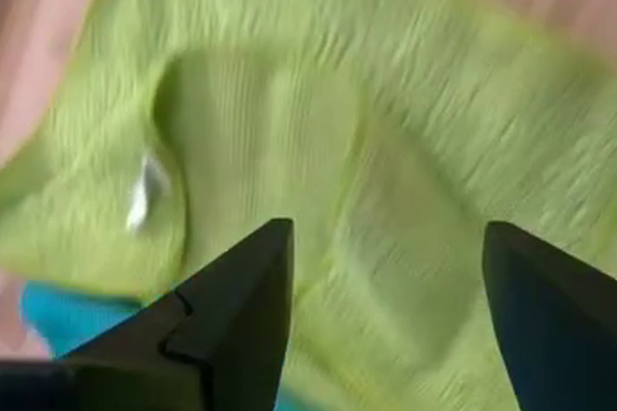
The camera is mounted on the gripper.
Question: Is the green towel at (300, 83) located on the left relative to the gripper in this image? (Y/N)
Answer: Y

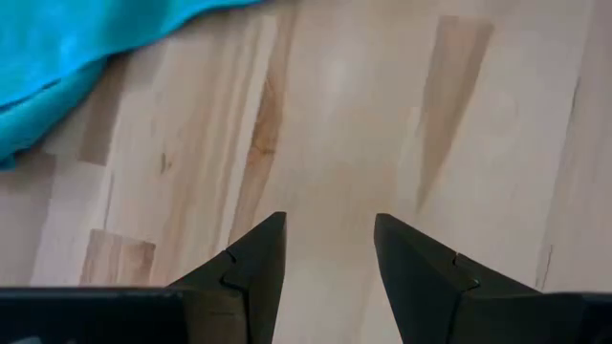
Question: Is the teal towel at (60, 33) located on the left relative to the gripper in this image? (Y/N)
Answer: Y

